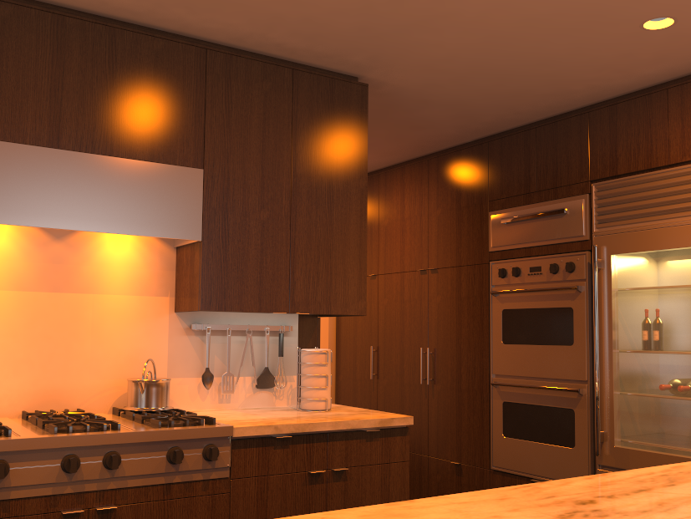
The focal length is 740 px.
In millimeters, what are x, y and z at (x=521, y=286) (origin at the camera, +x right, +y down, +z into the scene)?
(1068, 163, 4521)

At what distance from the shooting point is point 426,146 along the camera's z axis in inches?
205

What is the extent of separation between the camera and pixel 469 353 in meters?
4.87

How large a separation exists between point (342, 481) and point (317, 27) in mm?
1945

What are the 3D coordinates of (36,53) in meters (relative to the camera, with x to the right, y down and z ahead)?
(-1.21, -0.81, 2.90)

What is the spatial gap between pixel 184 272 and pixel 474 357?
2.22 meters

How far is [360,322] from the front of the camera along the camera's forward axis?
19.4 ft

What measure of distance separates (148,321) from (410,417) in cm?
127

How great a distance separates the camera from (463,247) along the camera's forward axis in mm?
4989

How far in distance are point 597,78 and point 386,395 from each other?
278 centimetres

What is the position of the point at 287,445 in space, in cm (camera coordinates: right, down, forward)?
(-23, 75, 299)

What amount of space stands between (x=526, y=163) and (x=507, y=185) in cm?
19

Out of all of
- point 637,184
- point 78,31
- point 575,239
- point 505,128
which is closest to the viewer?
point 78,31

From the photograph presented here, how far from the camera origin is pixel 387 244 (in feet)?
18.7

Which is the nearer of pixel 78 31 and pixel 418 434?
pixel 78 31

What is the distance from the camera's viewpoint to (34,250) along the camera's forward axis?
10.2 ft

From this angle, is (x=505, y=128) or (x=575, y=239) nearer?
(x=575, y=239)

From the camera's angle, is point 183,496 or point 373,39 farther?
point 373,39

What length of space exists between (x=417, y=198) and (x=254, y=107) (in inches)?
87.8

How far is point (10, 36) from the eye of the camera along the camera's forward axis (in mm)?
2848

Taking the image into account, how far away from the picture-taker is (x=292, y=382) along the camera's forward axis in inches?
148

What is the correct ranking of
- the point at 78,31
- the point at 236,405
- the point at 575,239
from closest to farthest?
the point at 78,31, the point at 236,405, the point at 575,239

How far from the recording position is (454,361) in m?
4.99
